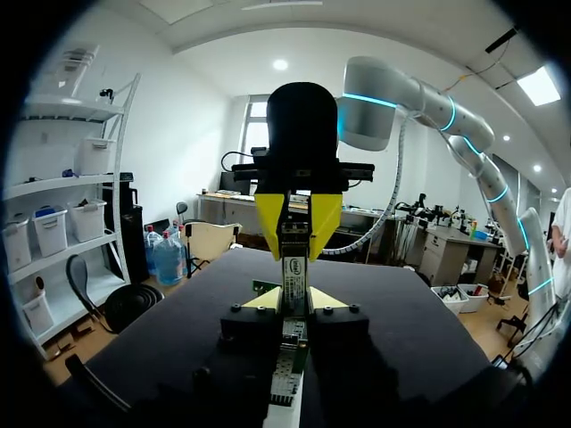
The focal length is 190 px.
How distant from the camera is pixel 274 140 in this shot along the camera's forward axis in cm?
16.9

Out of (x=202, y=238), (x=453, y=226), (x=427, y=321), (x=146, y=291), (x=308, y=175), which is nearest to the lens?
(x=308, y=175)

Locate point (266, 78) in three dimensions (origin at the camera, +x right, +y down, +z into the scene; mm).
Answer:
(-416, -2079, 2220)

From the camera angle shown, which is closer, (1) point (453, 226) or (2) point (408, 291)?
(2) point (408, 291)

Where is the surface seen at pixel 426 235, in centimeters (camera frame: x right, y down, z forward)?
(147.9, 19.8, 171.0)

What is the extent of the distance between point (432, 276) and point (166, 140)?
3371 millimetres

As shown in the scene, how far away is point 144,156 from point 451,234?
3488mm

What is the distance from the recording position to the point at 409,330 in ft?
0.93

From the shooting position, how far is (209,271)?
46.2cm

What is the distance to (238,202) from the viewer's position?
2.45 metres

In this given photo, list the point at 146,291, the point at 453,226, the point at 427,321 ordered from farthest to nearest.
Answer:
1. the point at 453,226
2. the point at 146,291
3. the point at 427,321

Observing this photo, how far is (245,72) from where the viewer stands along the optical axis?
2.02m

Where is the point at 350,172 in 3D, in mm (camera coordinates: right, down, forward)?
(54, -44, 173)

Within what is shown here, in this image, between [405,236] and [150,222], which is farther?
[405,236]

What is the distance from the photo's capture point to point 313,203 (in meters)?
0.15

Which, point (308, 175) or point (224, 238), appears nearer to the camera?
point (308, 175)

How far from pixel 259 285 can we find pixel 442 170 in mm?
3297

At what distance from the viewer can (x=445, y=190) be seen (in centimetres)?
228.8

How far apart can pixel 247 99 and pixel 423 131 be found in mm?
3135

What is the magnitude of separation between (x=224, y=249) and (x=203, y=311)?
1.18m

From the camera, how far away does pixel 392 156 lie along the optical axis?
2.65m

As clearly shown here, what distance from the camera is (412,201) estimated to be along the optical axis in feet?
8.37

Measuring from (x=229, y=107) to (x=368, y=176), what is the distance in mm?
3583
